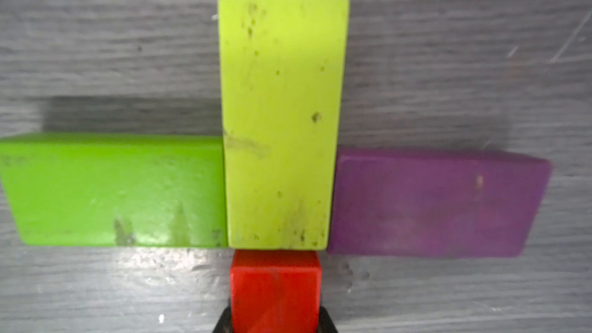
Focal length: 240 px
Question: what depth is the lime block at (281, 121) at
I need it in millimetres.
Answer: I'd estimate 58 mm.

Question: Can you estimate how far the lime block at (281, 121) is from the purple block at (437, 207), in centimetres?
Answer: roughly 4.9 cm

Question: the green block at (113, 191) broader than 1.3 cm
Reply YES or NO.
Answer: YES.

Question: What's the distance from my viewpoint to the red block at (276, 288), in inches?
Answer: Approximately 2.8 in.

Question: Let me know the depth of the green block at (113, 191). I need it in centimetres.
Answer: Roughly 6.5 cm from the viewpoint.

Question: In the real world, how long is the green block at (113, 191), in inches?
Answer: Around 2.3 in long.

